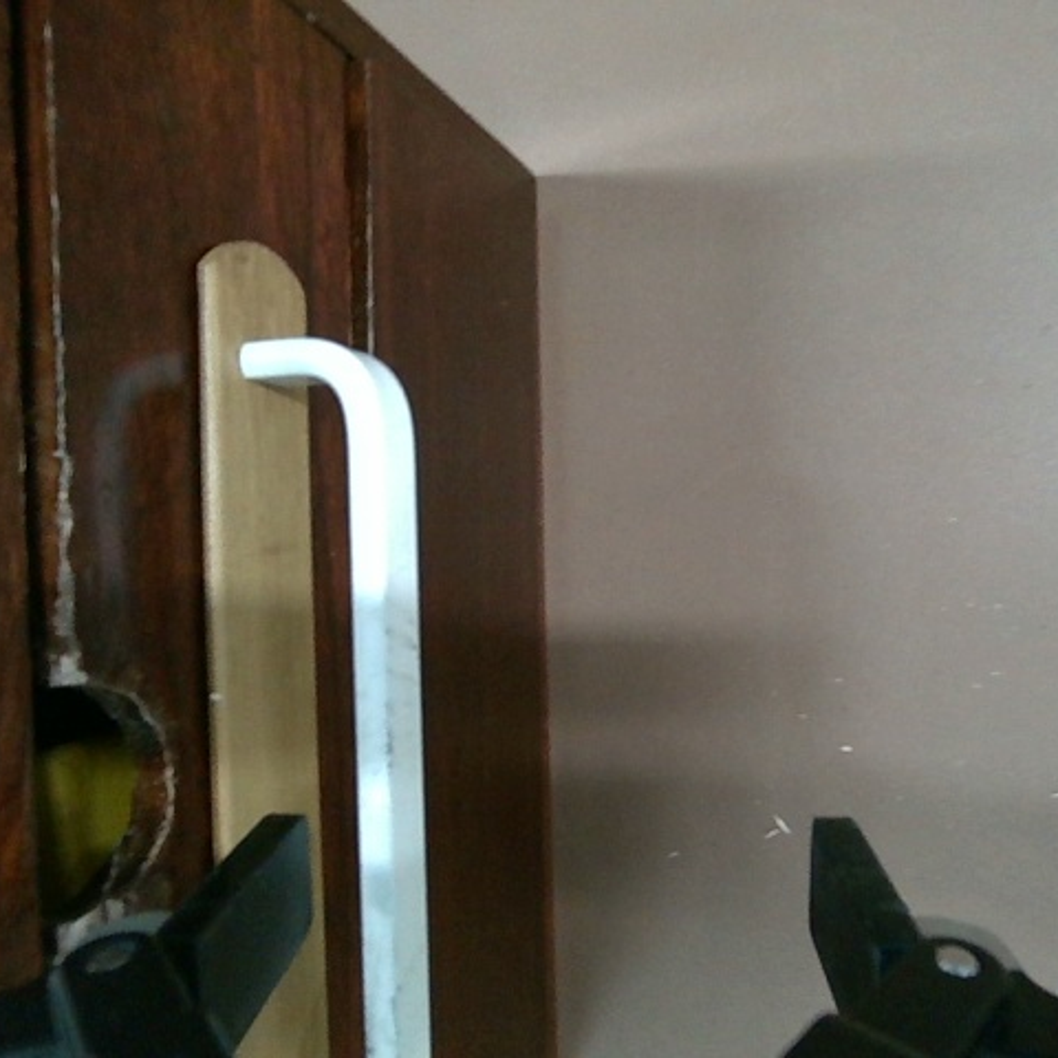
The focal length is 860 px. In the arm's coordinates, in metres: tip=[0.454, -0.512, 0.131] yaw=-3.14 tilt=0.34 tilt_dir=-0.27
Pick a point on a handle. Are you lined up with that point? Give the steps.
Handle: pixel (386, 660)
Going straight down, the gripper lands at: (717, 714)
Offset right in the picture ≈ -0.027 m
Offset up in the picture ≈ 0.040 m
Picture right, in the arm's axes = (cos(yaw), sin(yaw)) = (cos(-3.14), sin(-3.14)) = (-1.000, -0.002)
Picture up, in the arm's axes = (-sin(yaw), cos(yaw)) = (0.002, -1.000)
Move = offset right × picture right + offset up × picture up = -0.027 × (-1.000, -0.002) + 0.040 × (0.002, -1.000) = (0.027, -0.040) m
Goal = tip + move = (0.454, -0.512) + (0.027, -0.040) = (0.481, -0.552) m
Distance to move = √(0.027² + (-0.040)²) = 0.048 m
Lined up (within 0.02 m)? 0.048 ≥ 0.02, so no
